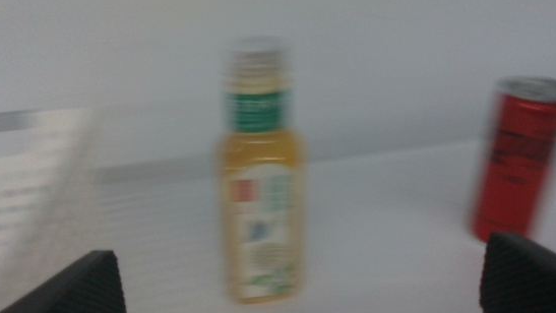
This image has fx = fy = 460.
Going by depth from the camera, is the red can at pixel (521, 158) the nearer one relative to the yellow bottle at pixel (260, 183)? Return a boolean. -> False
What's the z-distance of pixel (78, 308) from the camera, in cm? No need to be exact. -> 10 cm.
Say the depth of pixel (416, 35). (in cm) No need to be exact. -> 59 cm.
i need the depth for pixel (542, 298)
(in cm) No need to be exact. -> 9 cm.
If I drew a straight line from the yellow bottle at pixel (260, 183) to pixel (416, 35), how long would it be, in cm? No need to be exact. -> 38 cm.
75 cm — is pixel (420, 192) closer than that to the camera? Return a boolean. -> True
